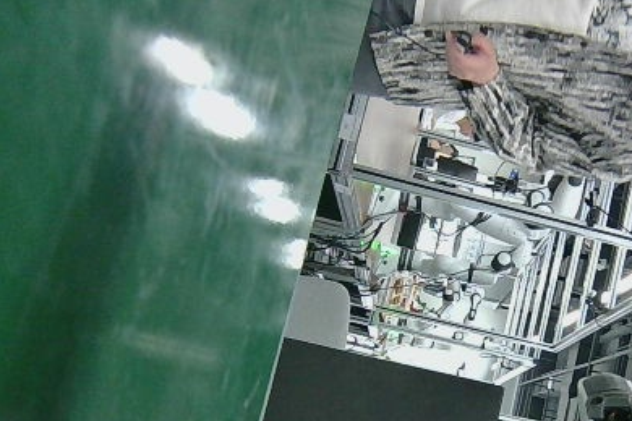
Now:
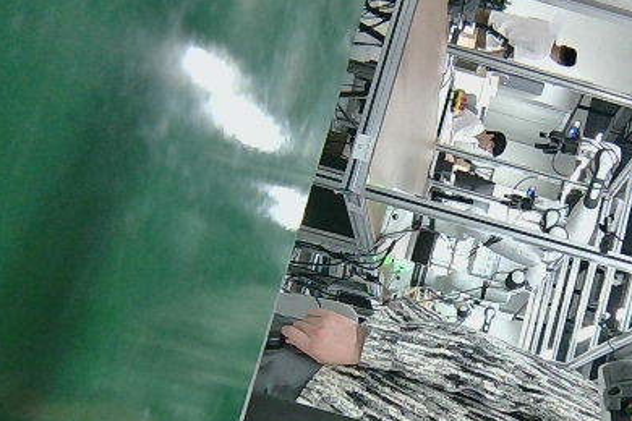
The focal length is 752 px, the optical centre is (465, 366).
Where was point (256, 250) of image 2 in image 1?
[318, 102]
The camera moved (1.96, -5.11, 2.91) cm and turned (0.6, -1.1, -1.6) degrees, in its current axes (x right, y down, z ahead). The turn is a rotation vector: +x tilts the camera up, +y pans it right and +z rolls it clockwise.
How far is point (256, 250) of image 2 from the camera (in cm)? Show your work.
In image 1: (318, 102)
Lens distortion: small
With the camera's turn undone = (318, 102) rotated by (-0.6, 1.1, 1.6) degrees = (341, 108)
Shift in y = 108 - 250 = -142 px
Pixels from centre = 108 - 366 = -258 px
Depth = (focal length · move down - pixels from centre · move ahead) / shift = (752 · (-5.11) - (-258) · 2.91) / (-142) = (-3842.72 - (-750.78)) / (-142) = -3091.94 / (-142) = 21.8 cm
